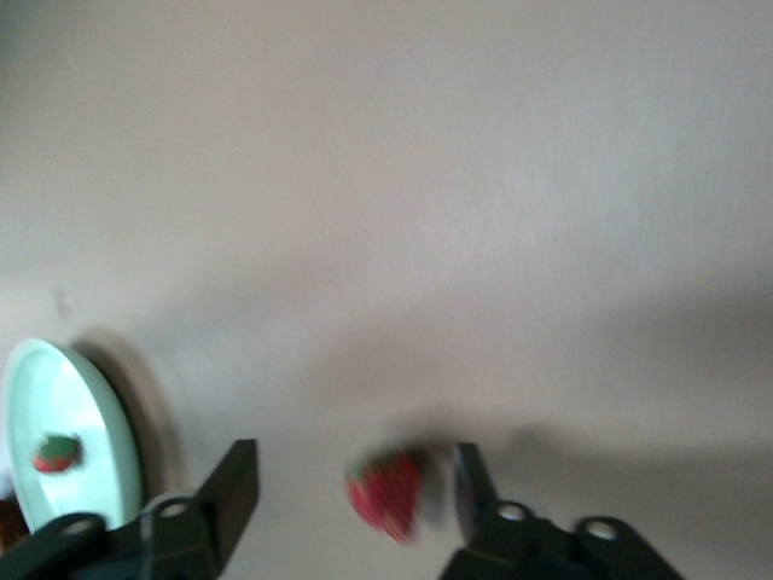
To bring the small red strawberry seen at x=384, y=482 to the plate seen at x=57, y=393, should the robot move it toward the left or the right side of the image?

Left.

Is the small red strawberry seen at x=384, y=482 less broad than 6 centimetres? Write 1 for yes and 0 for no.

1

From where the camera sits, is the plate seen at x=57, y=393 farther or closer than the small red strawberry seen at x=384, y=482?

Farther.

